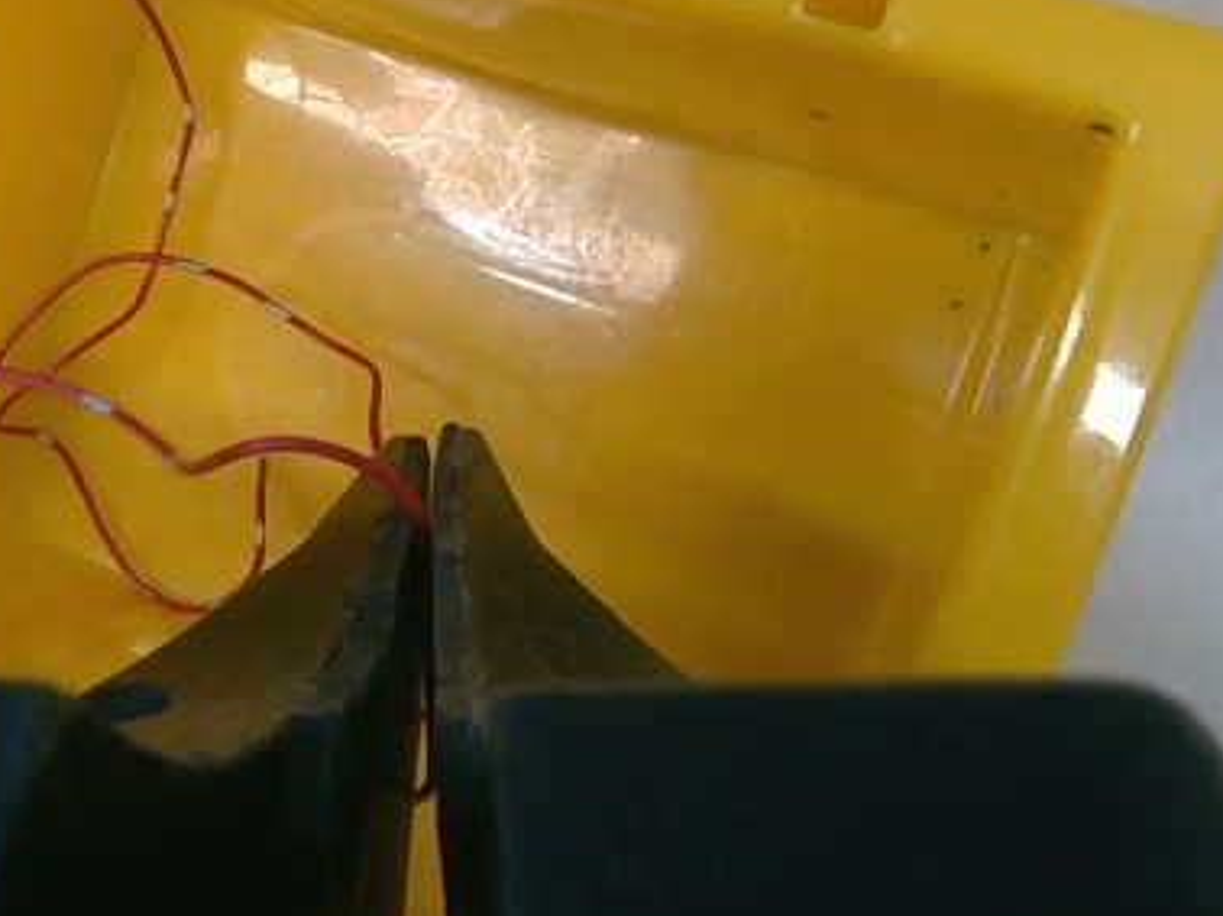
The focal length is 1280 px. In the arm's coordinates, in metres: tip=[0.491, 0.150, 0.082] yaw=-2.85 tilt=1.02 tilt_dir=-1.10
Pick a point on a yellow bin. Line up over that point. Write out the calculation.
Yellow bin: pixel (800, 244)
Where the gripper would land: (539, 455)
Error right in the image ≈ 0.041 m
Error up in the image ≈ 0.031 m
Image right, in the arm's axes = (cos(yaw), sin(yaw)) = (cos(-2.85), sin(-2.85)) = (-0.958, -0.287)
Image up, in the arm's axes = (-sin(yaw), cos(yaw)) = (0.287, -0.958)
Move = error right * image right + error up * image up = 0.041 * (-0.958, -0.287) + 0.031 * (0.287, -0.958) = (-0.030, -0.041) m
Target = tip + move = (0.491, 0.150) + (-0.030, -0.041) = (0.461, 0.109) m
Length of the move = sqrt((-0.030)^2 + (-0.041)^2) = 0.051 m
Lined up before moving (within 0.02 m)? 0.051 >= 0.02, so no
